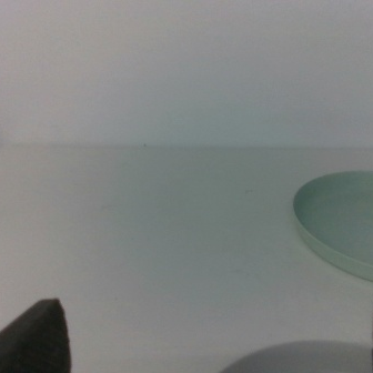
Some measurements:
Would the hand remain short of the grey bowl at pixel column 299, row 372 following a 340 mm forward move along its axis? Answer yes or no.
No.

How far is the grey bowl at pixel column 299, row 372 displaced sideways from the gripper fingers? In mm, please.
Right by 50 mm.

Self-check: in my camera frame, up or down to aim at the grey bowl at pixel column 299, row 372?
Down.

